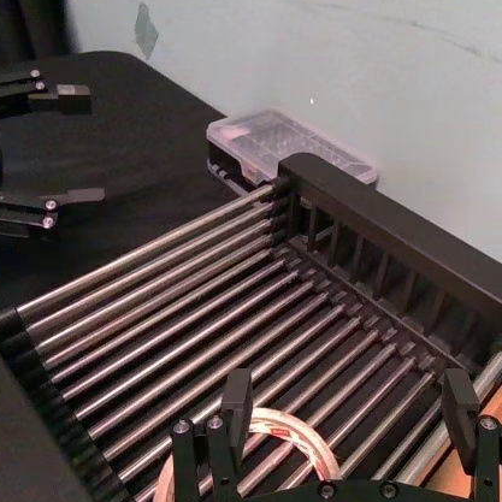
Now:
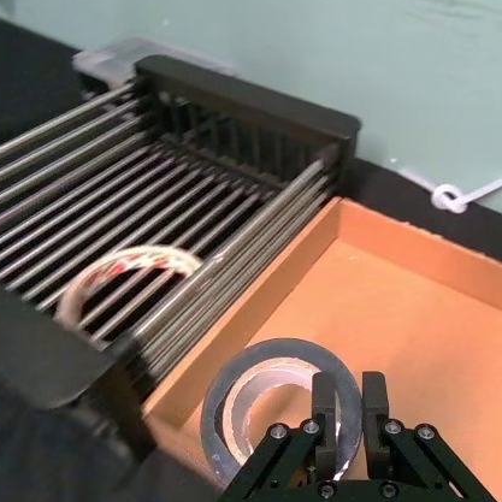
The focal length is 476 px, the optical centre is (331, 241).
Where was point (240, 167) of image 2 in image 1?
[377, 302]
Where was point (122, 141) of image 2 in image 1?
[248, 243]
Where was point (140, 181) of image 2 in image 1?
[260, 296]
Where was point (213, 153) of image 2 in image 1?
[347, 275]
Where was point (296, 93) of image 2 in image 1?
[448, 213]
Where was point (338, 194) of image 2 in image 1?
out of view
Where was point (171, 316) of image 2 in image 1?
out of view
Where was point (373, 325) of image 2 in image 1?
out of view
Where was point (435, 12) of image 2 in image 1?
out of view
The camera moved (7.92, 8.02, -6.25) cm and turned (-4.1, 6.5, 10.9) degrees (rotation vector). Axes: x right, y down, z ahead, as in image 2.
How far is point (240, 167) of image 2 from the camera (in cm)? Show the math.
Match in image 1: (377, 302)
Lens distortion: small
With the camera's turn undone = (377, 302) rotated by (4.1, -6.5, -10.9) degrees = (330, 263)
Shift in y = 263 − 167 = 96 px
Pixels from centre = 263 − 241 = 22 px
Depth = (focal length × move down − pixels from centre × move ahead) / shift = (476 × 8.02 − 22 × (-6.25)) / 96 = (3817.52 − (-137.5)) / 96 = 3955.02 / 96 = 41.2 cm
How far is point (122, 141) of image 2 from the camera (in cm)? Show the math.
Match in image 1: (248, 243)
Lens distortion: small
With the camera's turn undone = (248, 243) rotated by (4.1, -6.5, -10.9) degrees = (190, 230)
Shift in y = 230 − 141 = 89 px
Pixels from centre = 230 − 241 = -11 px
Depth = (focal length × move down − pixels from centre × move ahead) / shift = (476 × 8.02 − (-11) × (-6.25)) / 89 = (3817.52 − 68.75) / 89 = 3748.77 / 89 = 42.1 cm
